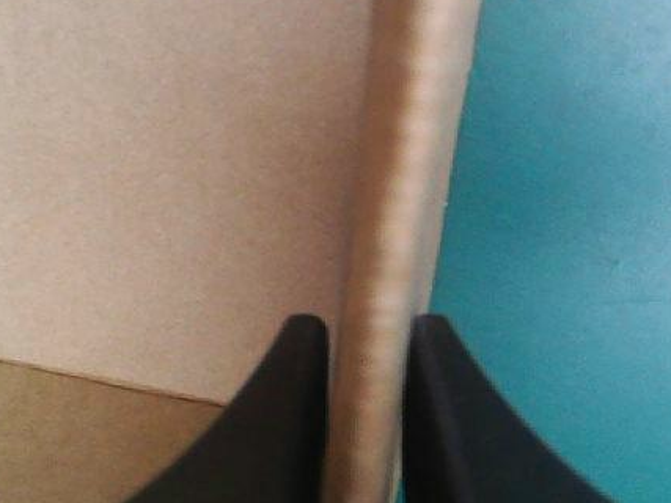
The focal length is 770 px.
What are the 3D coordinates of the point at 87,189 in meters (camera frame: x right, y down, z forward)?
(-0.055, -0.014, 0.176)

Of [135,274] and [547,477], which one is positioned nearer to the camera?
[547,477]

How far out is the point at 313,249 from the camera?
0.170m

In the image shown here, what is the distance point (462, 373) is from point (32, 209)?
119 mm

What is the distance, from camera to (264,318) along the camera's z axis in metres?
0.178

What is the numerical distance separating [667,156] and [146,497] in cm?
11.6

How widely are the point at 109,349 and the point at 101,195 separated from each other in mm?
39

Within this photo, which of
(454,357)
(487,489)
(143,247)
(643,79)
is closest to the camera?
(487,489)

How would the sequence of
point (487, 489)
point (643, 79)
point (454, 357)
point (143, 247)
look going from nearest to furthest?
point (487, 489)
point (454, 357)
point (643, 79)
point (143, 247)

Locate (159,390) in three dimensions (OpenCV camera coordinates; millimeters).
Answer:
(-42, 33, 192)

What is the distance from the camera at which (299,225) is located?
16.8 centimetres

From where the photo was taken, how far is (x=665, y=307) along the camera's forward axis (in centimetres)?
15.9

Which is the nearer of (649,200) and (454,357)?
(454,357)

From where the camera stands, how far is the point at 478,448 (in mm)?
84

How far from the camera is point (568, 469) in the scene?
0.081 metres

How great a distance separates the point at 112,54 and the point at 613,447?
0.137 metres

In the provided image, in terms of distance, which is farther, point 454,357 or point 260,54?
point 260,54

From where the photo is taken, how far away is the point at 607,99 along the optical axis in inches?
5.75

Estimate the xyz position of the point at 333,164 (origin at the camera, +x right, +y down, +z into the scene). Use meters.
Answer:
(0.000, -0.018, 0.162)

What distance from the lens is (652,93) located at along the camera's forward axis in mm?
144

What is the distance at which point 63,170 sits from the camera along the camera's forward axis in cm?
17.5

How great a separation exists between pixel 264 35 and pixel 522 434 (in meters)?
0.098
